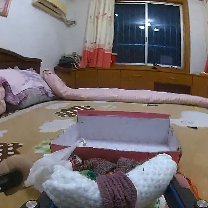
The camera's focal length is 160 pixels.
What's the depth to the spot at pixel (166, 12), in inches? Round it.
100 in

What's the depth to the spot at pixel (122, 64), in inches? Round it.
115 in

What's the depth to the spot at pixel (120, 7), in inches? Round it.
108 in

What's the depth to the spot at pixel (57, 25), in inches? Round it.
101 in

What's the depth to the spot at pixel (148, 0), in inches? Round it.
99 in

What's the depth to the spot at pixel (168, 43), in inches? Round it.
105 in

